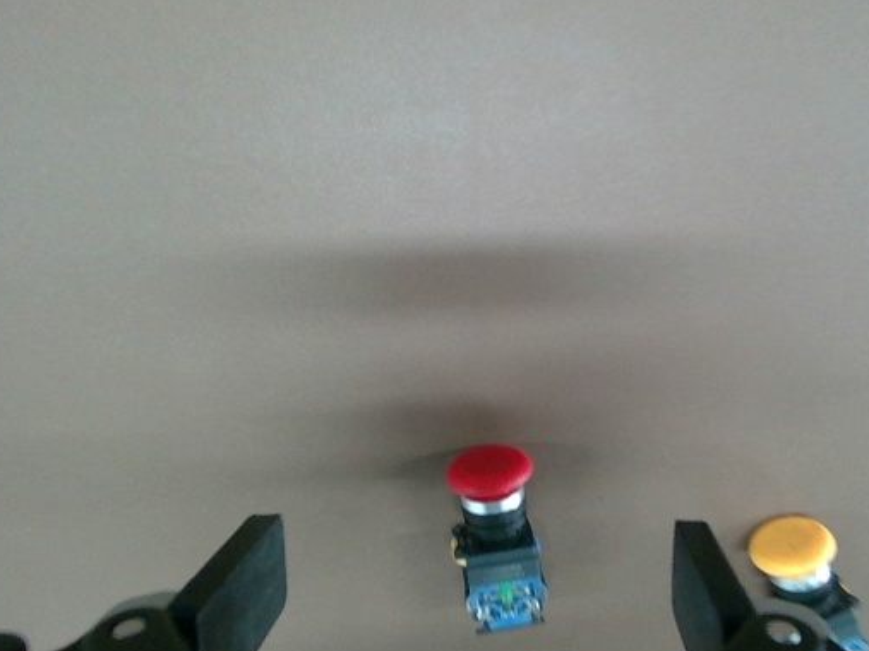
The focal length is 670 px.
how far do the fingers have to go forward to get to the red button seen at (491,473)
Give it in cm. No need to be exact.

12 cm

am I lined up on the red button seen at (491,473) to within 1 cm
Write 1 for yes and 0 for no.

0

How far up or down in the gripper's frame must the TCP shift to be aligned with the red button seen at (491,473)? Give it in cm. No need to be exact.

3 cm down

